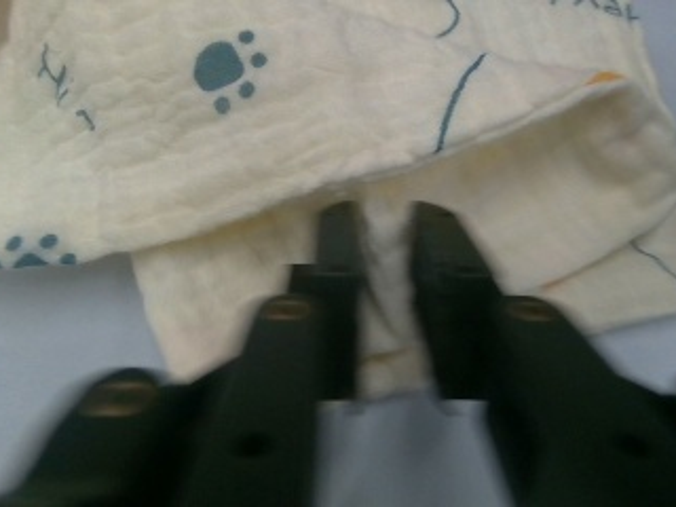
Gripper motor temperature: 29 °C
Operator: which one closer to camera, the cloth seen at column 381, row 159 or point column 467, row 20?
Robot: The cloth seen at column 381, row 159 sits closer.
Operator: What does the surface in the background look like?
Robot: It is a plain, pale grey surface.
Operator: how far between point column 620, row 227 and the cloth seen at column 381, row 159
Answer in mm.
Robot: I'd say 68 millimeters.
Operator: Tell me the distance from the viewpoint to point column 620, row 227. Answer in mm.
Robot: Point column 620, row 227 sits about 119 millimeters away.
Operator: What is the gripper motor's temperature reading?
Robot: The gripper motor's temperature reads 29 °C.
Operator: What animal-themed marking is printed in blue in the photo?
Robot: There are blue paw prints.
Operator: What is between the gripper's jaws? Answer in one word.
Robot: Cloth
